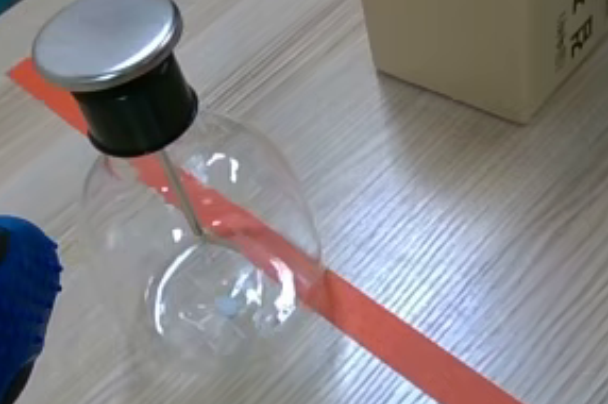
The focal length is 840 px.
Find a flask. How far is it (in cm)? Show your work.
Location: (200, 249)
Endpoints: (81, 212), (268, 142)
Span in the image = √((268 - 81)² + (212 - 142)²) = 200 px
Real span ≈ 7.7 cm
Depth = focal length × real span / span in the image = 840 × 7.7 / 200 = 32.3 cm
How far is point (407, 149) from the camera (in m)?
0.413
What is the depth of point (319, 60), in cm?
46.7
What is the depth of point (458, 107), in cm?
42.3
